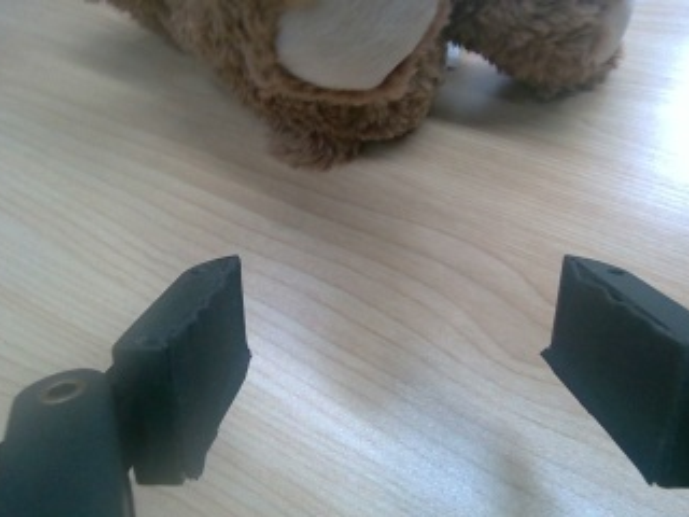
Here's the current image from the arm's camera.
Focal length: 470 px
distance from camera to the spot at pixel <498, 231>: 0.174 metres.
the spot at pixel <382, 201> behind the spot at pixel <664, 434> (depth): 0.125 metres.
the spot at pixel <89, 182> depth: 0.219 metres.
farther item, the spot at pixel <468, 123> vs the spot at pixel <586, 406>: The spot at pixel <468, 123>.
